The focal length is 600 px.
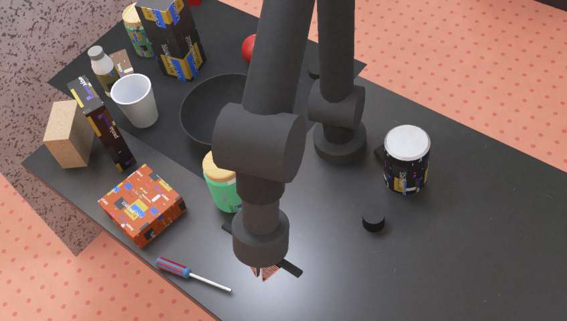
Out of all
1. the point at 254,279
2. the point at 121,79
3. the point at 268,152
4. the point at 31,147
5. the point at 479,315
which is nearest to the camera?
the point at 268,152

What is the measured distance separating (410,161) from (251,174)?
390mm

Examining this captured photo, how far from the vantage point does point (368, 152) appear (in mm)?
1106

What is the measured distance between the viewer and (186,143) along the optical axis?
1176 millimetres

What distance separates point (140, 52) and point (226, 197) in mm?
478

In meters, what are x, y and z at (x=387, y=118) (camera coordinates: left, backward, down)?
(-0.199, -1.146, -0.080)

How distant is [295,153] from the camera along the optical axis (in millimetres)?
647

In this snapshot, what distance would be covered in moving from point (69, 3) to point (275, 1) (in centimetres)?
99.2

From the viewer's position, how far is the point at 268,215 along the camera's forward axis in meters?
0.705

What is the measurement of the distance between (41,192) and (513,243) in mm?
1267

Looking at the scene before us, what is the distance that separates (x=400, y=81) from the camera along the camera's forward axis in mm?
2171

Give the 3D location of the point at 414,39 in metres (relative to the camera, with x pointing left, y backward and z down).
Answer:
(-0.501, -2.286, -0.460)

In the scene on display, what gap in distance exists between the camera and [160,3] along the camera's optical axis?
113.5 centimetres

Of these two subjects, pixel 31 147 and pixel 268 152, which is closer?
pixel 268 152

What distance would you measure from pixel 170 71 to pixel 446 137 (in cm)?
58.4

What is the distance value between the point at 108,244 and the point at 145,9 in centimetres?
101.2

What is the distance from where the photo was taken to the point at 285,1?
64.4 centimetres

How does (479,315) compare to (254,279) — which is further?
(254,279)

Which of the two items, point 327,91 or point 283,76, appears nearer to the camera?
point 283,76

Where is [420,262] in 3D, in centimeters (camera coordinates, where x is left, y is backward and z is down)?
(-22.1, -96.5, 16.4)

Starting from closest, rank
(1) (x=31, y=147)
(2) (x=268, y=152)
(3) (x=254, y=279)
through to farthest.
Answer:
(2) (x=268, y=152) → (3) (x=254, y=279) → (1) (x=31, y=147)

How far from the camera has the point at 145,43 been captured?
1.296 m

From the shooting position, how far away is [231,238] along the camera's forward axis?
1.038 meters
